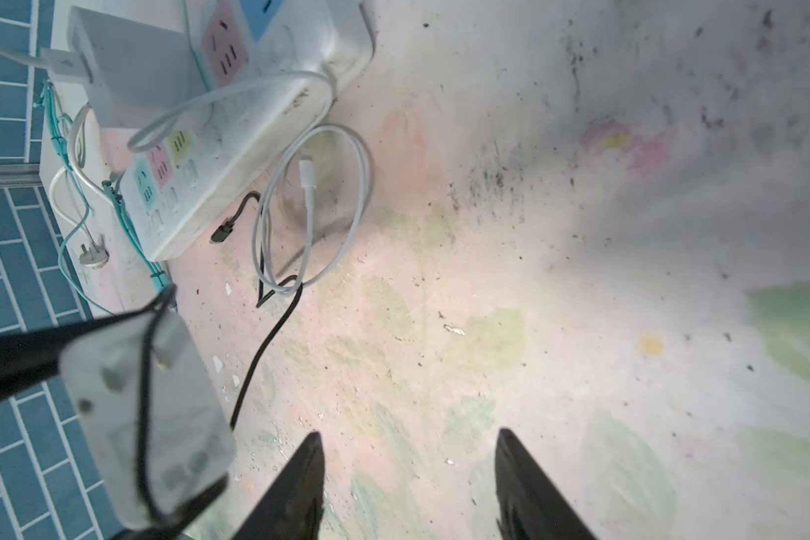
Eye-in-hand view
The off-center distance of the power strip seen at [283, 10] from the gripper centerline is 0.06 m to the left.
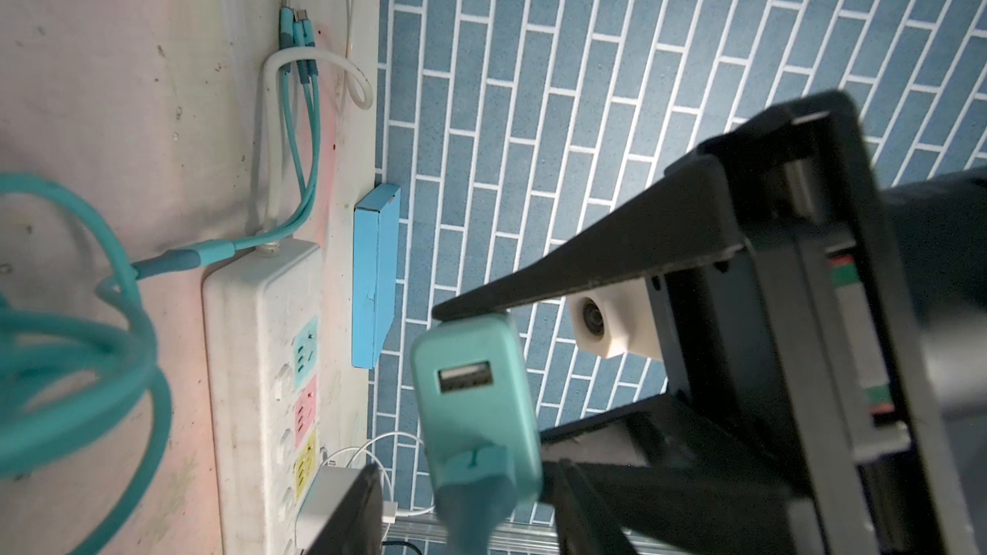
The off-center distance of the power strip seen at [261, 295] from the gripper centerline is 0.10 m to the left.
